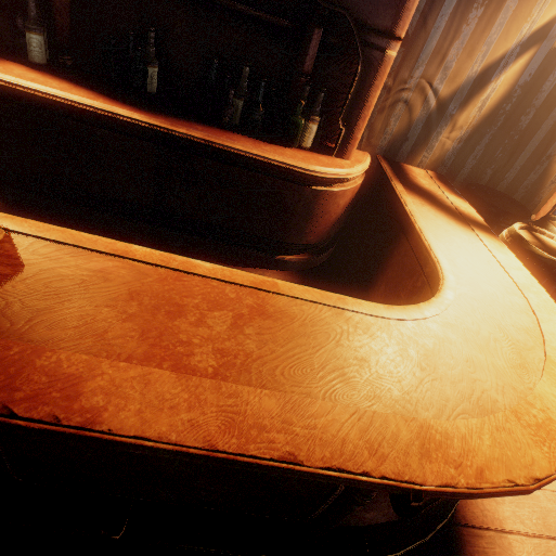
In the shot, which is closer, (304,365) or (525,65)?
(304,365)

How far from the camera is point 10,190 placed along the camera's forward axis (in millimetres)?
2707

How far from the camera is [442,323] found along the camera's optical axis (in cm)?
155

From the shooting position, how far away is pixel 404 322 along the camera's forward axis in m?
1.48

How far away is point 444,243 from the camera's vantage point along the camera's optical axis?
7.24 ft

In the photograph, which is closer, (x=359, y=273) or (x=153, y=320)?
(x=153, y=320)

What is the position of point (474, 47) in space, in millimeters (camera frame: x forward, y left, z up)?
(2735, -1581, 1863)

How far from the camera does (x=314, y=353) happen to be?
121cm

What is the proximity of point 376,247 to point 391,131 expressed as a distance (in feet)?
3.86

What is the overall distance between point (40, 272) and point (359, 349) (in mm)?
1122

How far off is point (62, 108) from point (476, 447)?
3.00 meters

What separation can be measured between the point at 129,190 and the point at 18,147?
2.64ft

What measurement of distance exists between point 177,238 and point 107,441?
90.2 inches

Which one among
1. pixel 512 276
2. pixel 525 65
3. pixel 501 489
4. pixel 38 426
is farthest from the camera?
pixel 525 65

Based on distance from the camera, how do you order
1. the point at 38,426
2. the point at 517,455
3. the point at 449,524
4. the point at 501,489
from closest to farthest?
the point at 38,426, the point at 501,489, the point at 517,455, the point at 449,524

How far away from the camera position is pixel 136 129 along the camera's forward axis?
244cm

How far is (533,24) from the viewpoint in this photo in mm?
2631

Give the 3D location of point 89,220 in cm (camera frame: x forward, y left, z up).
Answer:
(286, 157, 48)

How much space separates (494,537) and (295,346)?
1746 millimetres

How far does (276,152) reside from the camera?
262 cm

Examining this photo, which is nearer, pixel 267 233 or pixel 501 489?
pixel 501 489

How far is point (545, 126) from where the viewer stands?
3101 millimetres

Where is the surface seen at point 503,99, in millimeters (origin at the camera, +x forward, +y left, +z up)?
(2969, -1962, 1559)
